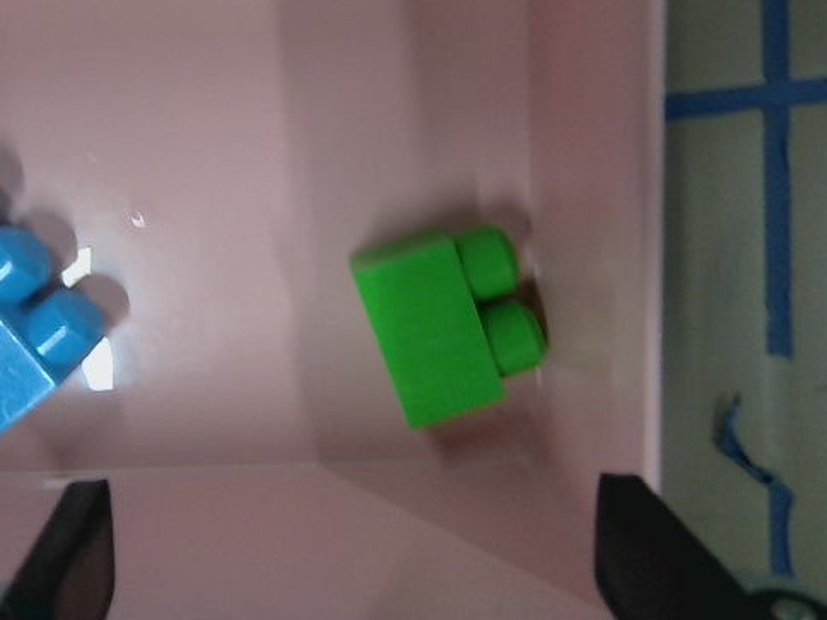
Centering the tool tip on the green block at (x=448, y=347) calls for a sideways translation of 4.4 cm right.
Depth-wise, along the approach, the green block at (x=448, y=347) lies in front of the fingers by 12.4 cm.
